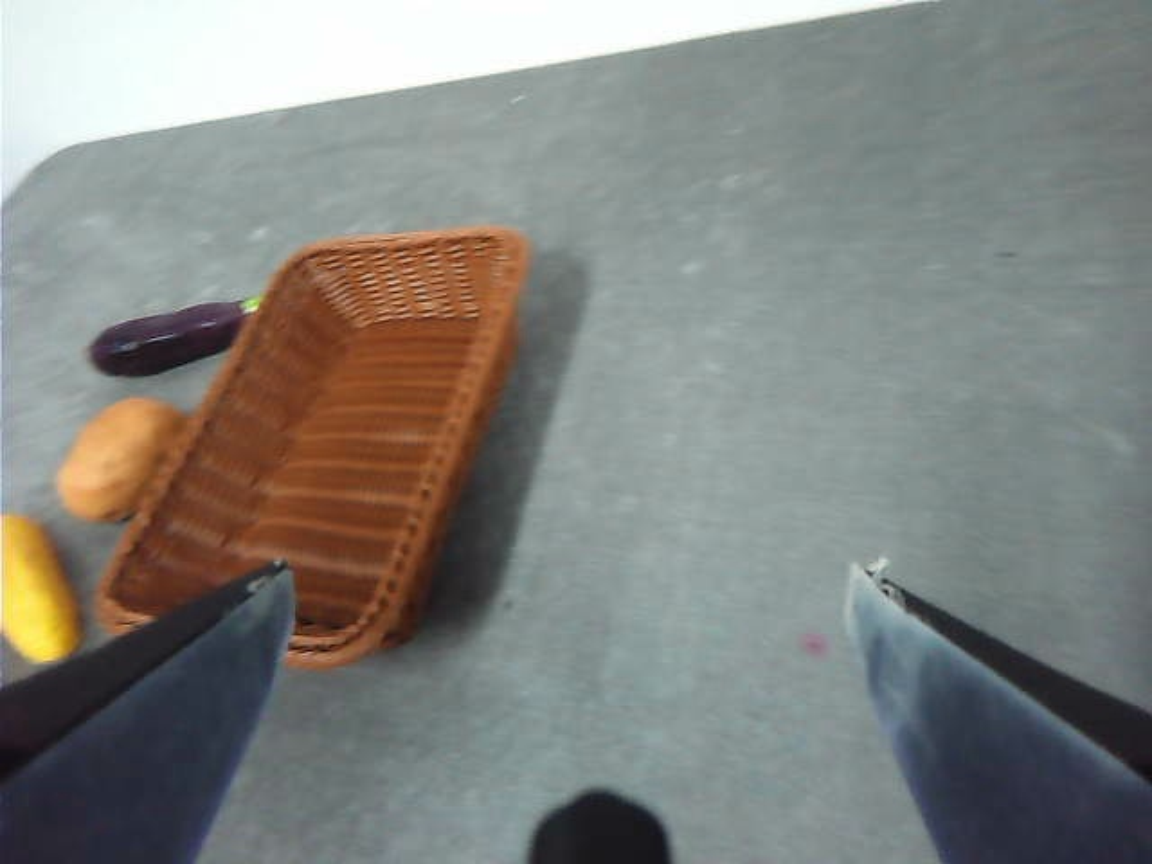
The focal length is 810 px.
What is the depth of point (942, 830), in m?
0.107
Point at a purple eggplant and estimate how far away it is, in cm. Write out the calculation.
Location: (166, 335)
Opposite edges: (163, 314), (176, 368)
Span in pixels = sqrt((176 - 163)**2 + (368 - 314)**2) = 56 px
Real span ~ 4.1 cm
Depth = focal length * real span / span in pixels = 810 * 4.1 / 56 = 59.3 cm
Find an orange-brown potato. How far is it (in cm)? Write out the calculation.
Location: (117, 458)
Opposite edges: (77, 516), (156, 400)
Span in pixels = sqrt((156 - 77)**2 + (516 - 400)**2) = 140 px
Real span ~ 8.8 cm
Depth = focal length * real span / span in pixels = 810 * 8.8 / 140 = 50.9 cm
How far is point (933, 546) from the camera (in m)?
0.381
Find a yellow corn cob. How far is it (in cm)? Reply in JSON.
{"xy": [36, 589], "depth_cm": 49.7}
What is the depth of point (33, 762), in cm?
7.2
